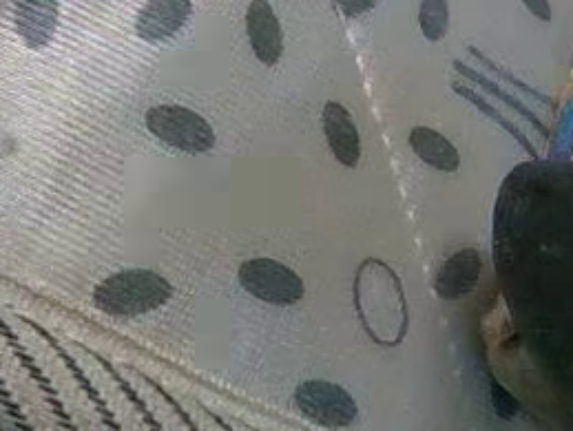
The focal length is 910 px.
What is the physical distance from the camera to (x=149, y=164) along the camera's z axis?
104 millimetres

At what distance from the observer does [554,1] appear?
0.485 feet

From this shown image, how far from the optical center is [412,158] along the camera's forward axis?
12.6 cm

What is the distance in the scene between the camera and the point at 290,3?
120 mm

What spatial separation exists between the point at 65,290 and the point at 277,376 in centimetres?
2.6

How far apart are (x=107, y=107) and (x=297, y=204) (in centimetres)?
2.7

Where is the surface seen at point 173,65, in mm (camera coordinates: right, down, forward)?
(-14, -19, 108)

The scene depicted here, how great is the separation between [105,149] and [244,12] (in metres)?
0.028

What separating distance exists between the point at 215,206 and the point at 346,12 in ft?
0.119

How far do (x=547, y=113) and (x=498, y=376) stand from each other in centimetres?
4.3

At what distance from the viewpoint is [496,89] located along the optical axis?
0.448ft

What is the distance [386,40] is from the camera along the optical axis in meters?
0.127

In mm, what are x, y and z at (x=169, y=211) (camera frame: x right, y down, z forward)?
(-14, -1, 104)

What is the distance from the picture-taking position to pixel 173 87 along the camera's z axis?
0.353 ft

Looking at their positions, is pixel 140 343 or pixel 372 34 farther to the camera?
pixel 372 34

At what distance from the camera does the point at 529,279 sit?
98mm

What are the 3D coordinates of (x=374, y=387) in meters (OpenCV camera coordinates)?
(0.010, 0.020, 0.112)

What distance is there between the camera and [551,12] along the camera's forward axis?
0.147 metres

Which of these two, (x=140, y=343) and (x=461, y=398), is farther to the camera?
(x=461, y=398)

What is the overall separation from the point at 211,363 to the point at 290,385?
0.010 meters
